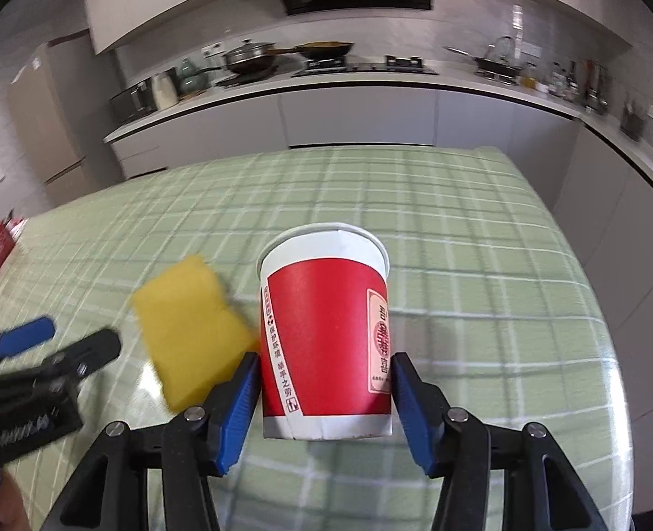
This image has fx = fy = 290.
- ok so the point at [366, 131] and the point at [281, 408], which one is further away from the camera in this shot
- the point at [366, 131]
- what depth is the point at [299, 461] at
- 0.111 m
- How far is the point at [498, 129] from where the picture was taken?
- 1.134 m
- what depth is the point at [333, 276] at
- 0.107 m
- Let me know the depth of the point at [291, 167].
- 0.307 m
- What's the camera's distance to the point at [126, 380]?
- 0.146 m
